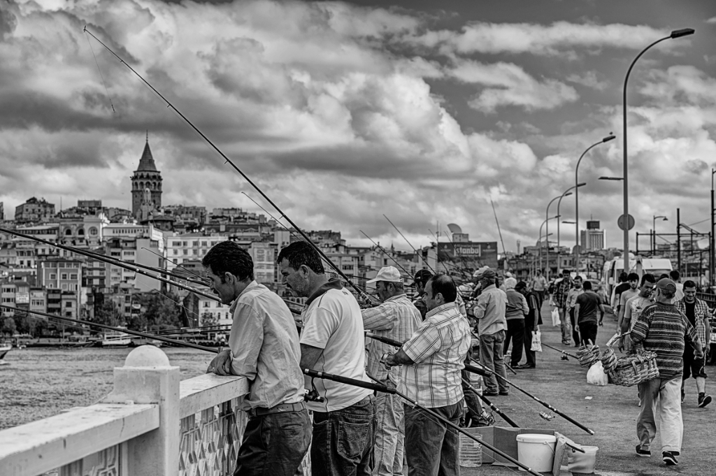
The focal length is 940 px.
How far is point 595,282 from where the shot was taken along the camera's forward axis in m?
46.2

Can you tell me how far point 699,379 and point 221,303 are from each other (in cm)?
841

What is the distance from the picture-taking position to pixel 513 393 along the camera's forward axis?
12.9 meters

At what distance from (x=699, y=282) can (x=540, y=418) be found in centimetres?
4264

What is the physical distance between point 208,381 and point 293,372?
1.36 ft

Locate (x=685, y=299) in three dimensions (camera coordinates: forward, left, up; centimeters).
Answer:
(1208, -421, -79)

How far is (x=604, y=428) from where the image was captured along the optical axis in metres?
10.2

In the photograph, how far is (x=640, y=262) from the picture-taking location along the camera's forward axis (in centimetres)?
3484

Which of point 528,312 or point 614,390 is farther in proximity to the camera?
point 528,312

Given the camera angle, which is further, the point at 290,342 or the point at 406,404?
the point at 406,404

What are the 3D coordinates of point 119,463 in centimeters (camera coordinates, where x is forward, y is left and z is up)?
(327, 83, -79)

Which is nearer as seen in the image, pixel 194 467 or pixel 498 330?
pixel 194 467

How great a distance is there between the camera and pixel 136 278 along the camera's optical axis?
23.9 feet

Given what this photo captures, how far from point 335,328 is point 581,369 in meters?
12.0

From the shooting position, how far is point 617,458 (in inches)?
341

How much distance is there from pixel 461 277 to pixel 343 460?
59.6 feet

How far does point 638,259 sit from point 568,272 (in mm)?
7466

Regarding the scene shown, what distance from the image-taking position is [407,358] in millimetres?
5910

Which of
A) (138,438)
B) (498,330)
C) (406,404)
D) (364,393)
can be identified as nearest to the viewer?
(138,438)

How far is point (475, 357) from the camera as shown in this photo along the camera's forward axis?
1411cm

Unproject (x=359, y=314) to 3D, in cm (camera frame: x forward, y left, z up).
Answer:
(508, -1, -42)

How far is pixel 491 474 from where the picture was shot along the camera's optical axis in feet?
26.1

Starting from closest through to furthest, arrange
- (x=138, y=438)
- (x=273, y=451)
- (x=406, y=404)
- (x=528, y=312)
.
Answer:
(x=138, y=438), (x=273, y=451), (x=406, y=404), (x=528, y=312)
